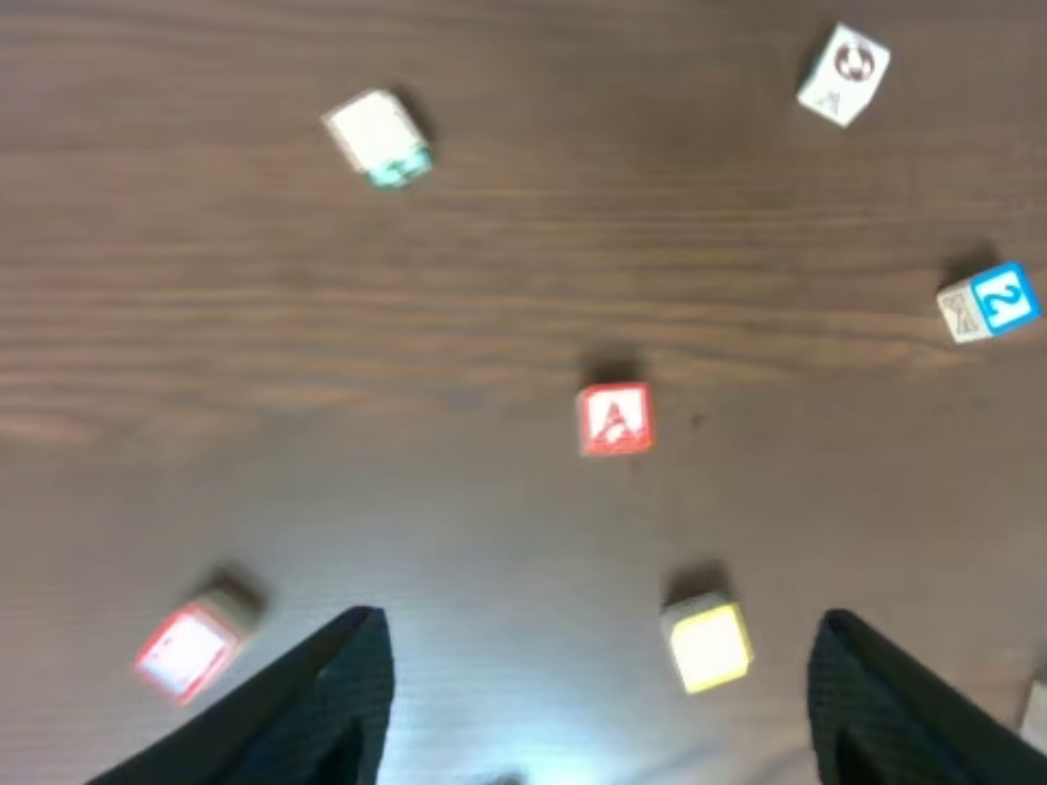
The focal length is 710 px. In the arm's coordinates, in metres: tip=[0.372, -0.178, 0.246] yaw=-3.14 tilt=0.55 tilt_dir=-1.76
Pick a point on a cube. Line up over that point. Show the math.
Cube: pixel (616, 426)
Where the gripper would land: (529, 501)
Offset right in the picture ≈ 0.038 m
Offset up in the picture ≈ 0.037 m
Picture right, in the arm's axes = (cos(yaw), sin(yaw)) = (cos(-3.14), sin(-3.14)) = (-1.000, -0.002)
Picture up, in the arm's axes = (-sin(yaw), cos(yaw)) = (0.002, -1.000)
Move = offset right × picture right + offset up × picture up = 0.038 × (-1.000, -0.002) + 0.037 × (0.002, -1.000) = (-0.038, -0.037) m
Target = tip + move = (0.372, -0.178) + (-0.038, -0.037) = (0.334, -0.215) m
Length of the move = √((-0.038)² + (-0.037)²) = 0.053 m
Lined up to begin with (within 0.02 m)? 0.053 ≥ 0.02, so no
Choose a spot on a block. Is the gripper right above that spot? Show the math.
Block: pixel (853, 64)
Where the gripper would land: (529, 501)
Offset right in the picture ≈ 0.154 m
Offset up in the picture ≈ 0.218 m
Picture right, in the arm's axes = (cos(yaw), sin(yaw)) = (cos(-3.14), sin(-3.14)) = (-1.000, -0.002)
Picture up, in the arm's axes = (-sin(yaw), cos(yaw)) = (0.002, -1.000)
Move = offset right × picture right + offset up × picture up = 0.154 × (-1.000, -0.002) + 0.218 × (0.002, -1.000) = (-0.154, -0.218) m
Target = tip + move = (0.372, -0.178) + (-0.154, -0.218) = (0.218, -0.396) m
Length of the move = √((-0.154)² + (-0.218)²) = 0.267 m
Lined up (within 0.02 m)? 0.267 ≥ 0.02, so no
